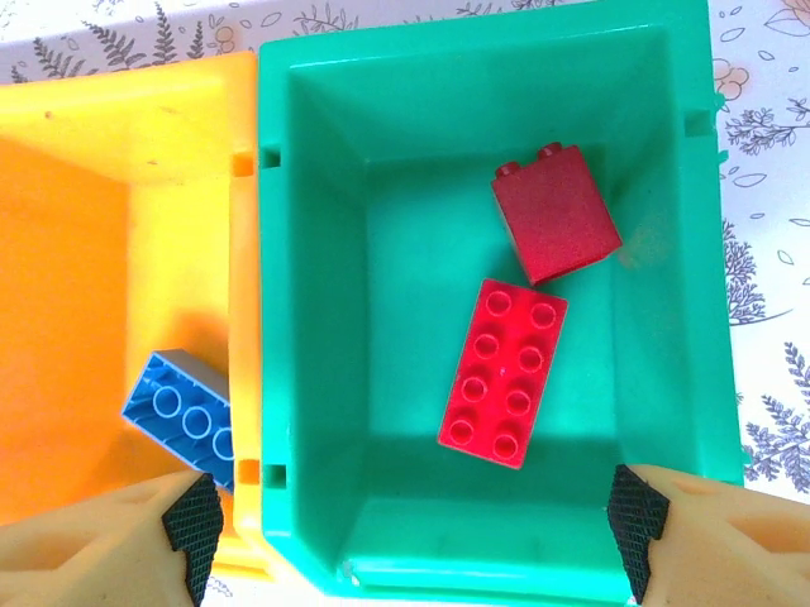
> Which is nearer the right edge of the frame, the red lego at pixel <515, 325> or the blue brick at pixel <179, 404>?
the red lego
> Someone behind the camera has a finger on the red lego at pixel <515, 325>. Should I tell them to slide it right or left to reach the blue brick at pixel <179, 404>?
left
